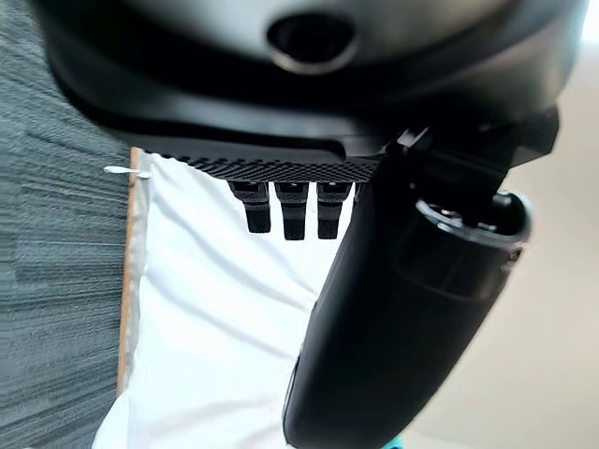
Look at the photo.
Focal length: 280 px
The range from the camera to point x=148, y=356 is 37.5 cm.
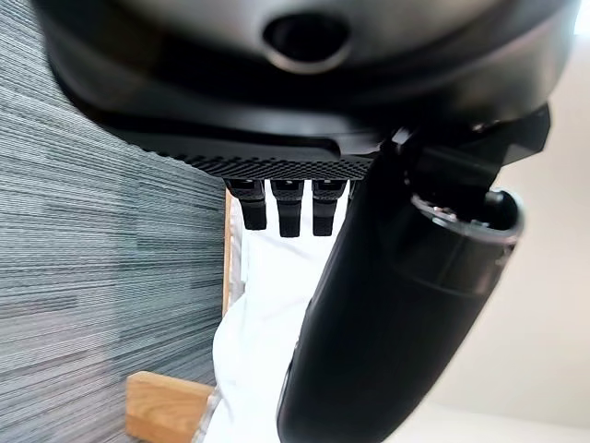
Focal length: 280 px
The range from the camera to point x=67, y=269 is 64.1 cm.
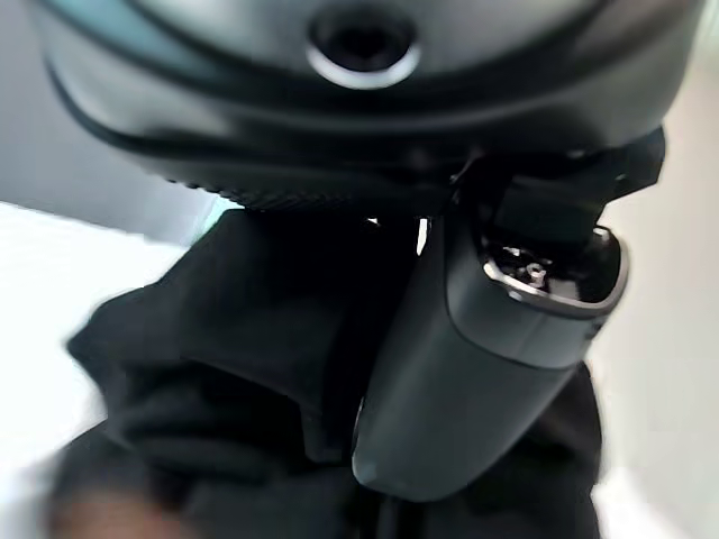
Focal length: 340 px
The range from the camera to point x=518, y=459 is 11.4 cm.
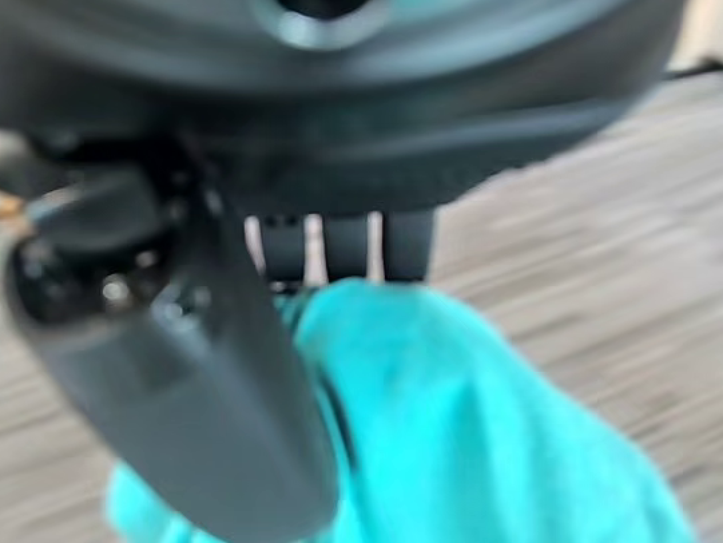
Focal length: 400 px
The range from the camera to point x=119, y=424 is 6.2 cm.
